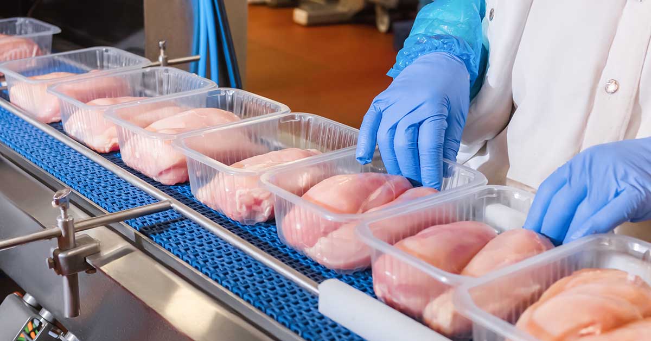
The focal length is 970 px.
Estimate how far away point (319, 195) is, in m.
0.966
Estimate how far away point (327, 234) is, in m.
0.932
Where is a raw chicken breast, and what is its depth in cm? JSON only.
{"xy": [384, 230], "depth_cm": 90.1}
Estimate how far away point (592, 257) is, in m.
0.859
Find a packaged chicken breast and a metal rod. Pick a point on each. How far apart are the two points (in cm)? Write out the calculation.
Packaged chicken breast: pixel (350, 205), depth ≈ 95.7 cm
Metal rod: pixel (122, 215), depth ≈ 97.8 cm
Difference in the image plane ≈ 22.9 cm
Depth difference = 97.8 - 95.7 = 2.1 cm
Straight-line distance = √(difference in the image plane² + depth difference²) = √(22.9² + 2.1²) = 23.0 cm
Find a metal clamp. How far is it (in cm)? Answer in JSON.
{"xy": [75, 257], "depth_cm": 96.5}
